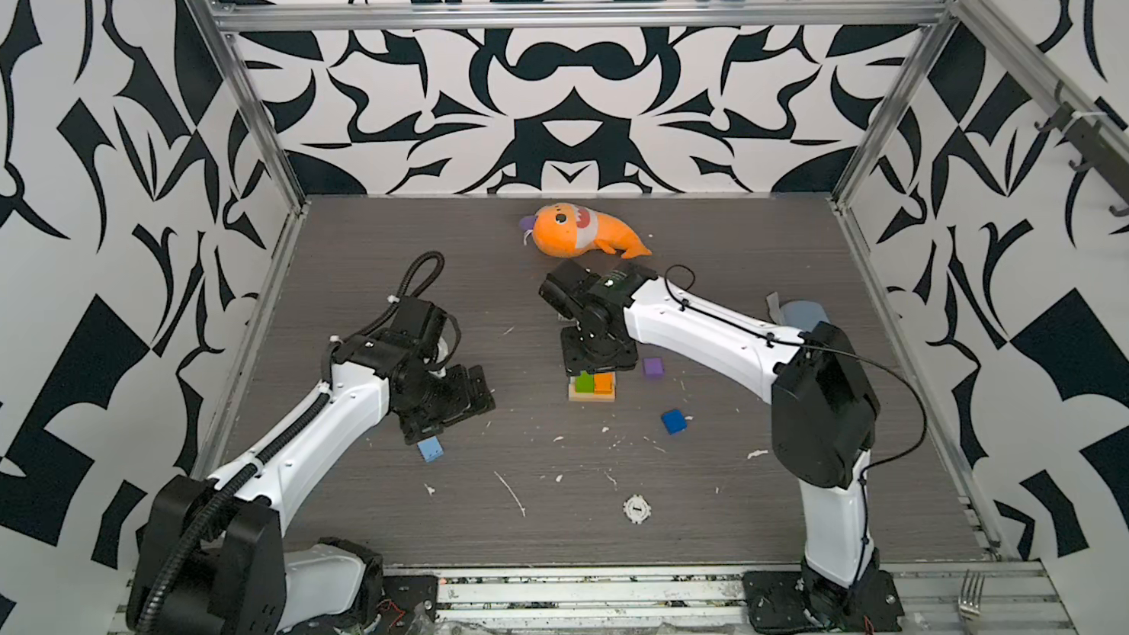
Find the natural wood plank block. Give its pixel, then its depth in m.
(575, 396), 0.935 m
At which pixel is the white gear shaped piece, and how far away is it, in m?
(637, 509), 0.831 m
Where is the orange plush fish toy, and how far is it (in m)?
(566, 237), 1.065 m
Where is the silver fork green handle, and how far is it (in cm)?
(969, 604), 74.9 cm
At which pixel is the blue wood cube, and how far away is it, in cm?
(675, 421), 92.0 cm
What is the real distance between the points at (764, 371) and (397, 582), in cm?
56.9
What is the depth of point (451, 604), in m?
0.764
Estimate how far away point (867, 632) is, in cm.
72.8
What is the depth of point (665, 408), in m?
0.939
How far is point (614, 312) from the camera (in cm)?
63.8
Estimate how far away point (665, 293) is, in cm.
62.3
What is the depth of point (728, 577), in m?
0.786
